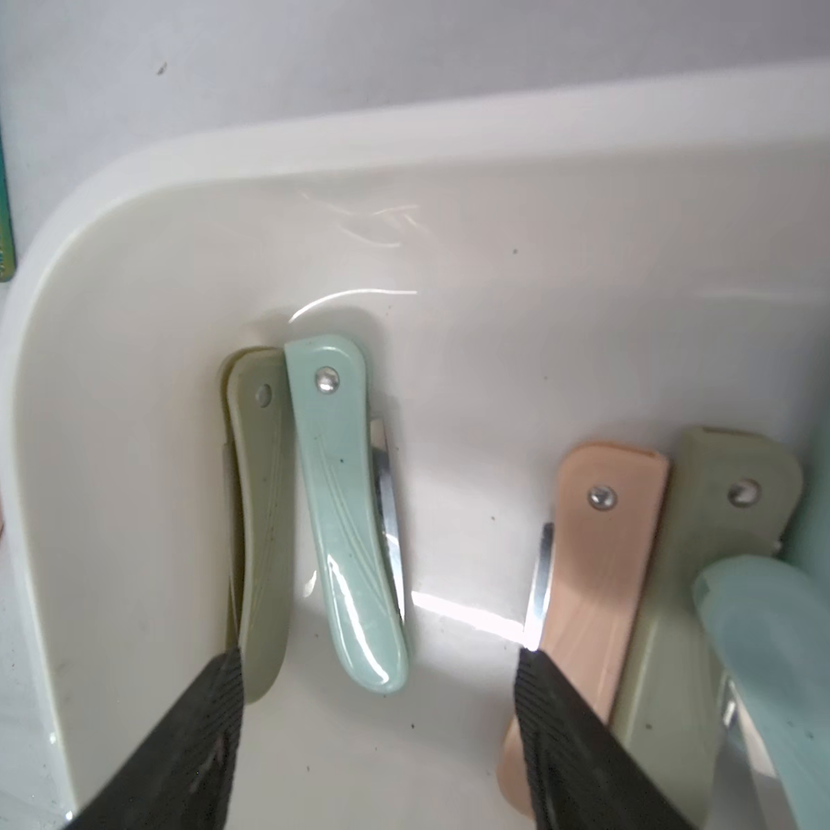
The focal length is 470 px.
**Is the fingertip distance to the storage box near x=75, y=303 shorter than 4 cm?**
no

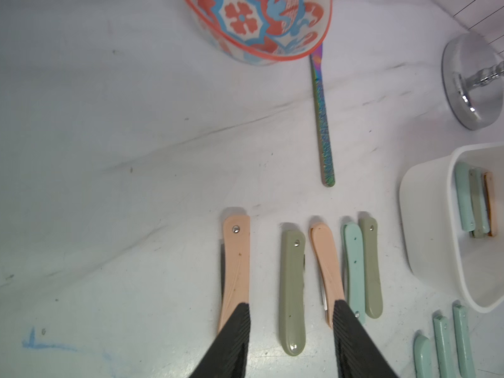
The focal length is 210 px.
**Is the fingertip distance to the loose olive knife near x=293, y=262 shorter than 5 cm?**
no

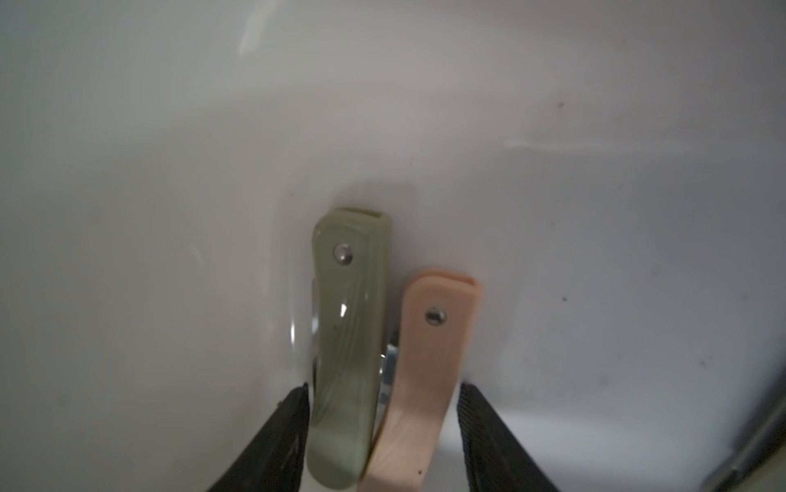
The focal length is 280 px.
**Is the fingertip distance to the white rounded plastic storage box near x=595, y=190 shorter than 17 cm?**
yes

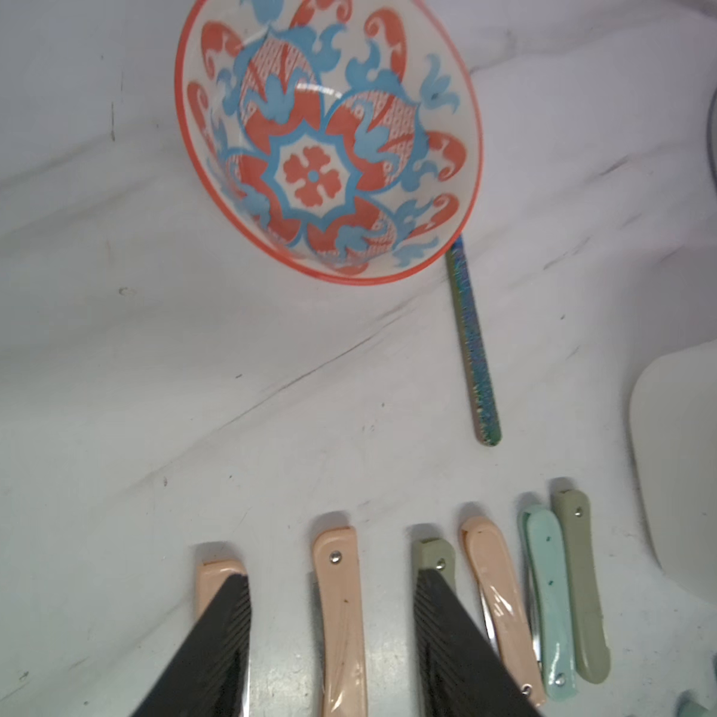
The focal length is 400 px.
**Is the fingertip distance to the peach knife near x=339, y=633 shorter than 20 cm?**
yes

